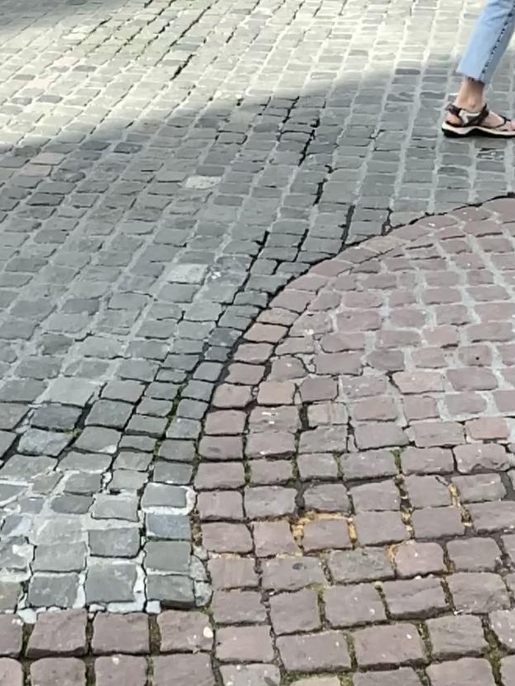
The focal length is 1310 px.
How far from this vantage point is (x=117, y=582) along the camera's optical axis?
2318 mm

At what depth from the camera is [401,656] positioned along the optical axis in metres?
2.15

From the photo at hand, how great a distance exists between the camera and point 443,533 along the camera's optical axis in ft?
8.05

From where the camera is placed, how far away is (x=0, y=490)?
102 inches

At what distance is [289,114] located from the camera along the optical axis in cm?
466

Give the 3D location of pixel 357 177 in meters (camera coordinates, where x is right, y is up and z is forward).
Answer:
(0.31, 0.51, 4.17)

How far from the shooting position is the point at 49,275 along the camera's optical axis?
3.52 meters

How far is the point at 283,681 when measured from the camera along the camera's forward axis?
211 cm

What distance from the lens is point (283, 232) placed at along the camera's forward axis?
149 inches

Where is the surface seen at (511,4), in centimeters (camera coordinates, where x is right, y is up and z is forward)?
(81, 108, 436)

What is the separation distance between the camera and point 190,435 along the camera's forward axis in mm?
2802

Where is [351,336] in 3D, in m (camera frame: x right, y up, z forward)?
(0.23, 0.01, 3.20)
